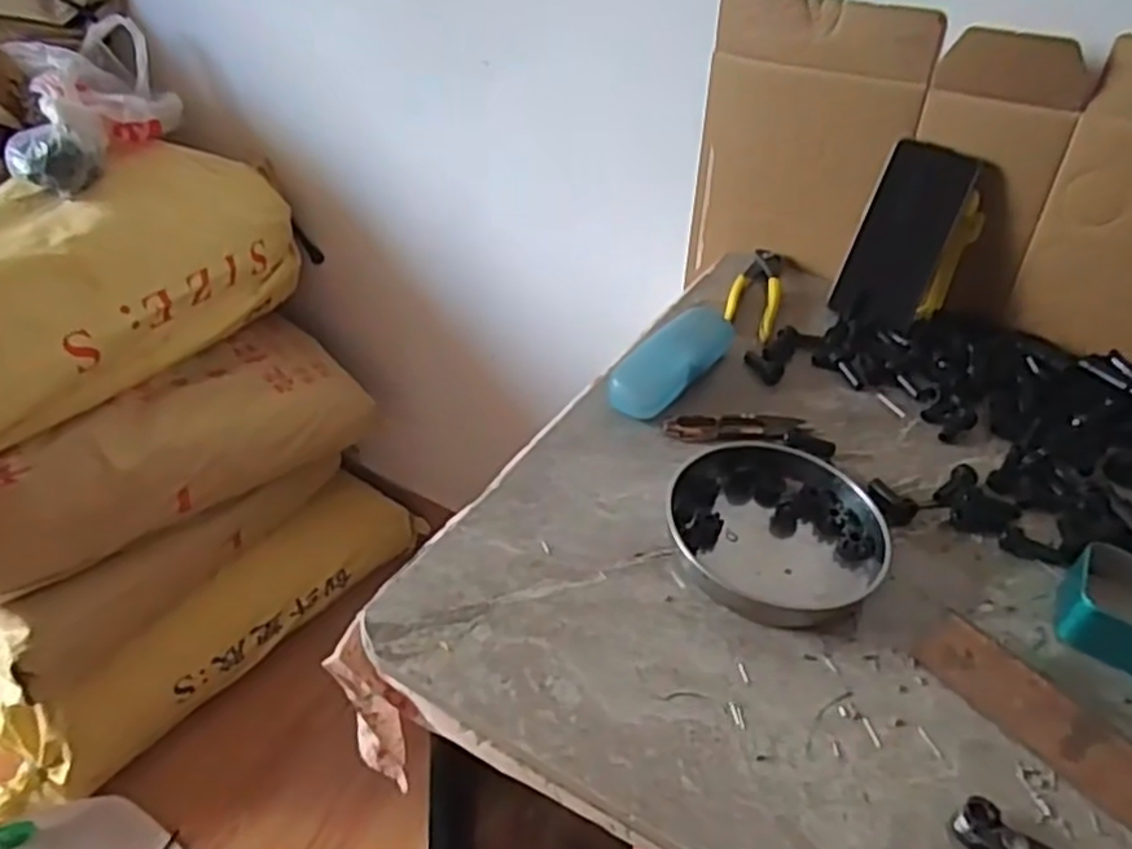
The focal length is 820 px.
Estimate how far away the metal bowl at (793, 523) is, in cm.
52.9
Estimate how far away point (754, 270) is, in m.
0.773
